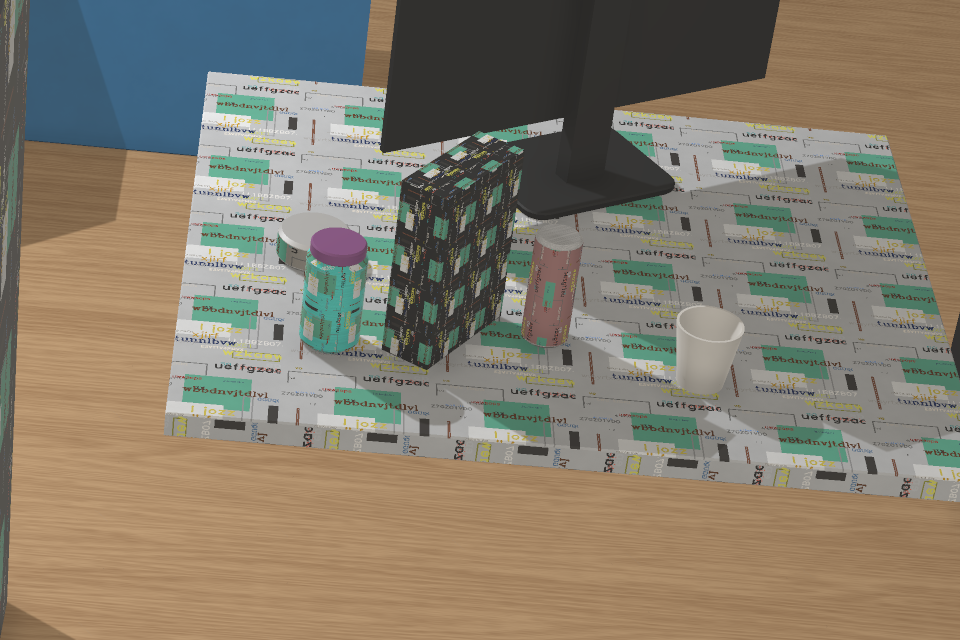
I wonder if the cup at [706, 347] is further away from the camera than the spot at [760, 494]. Yes or no? No
How do the can at [552, 285] and the spot at [683, 98] compare, which is closer to the camera? The can at [552, 285]
Which of the spot at [567, 608] or the spot at [503, 360] is the shorter distance from the camera? The spot at [503, 360]
Estimate, in the real 3D scene, the distance from the spot at [646, 109] to the monitor at [565, 76]. 221 cm
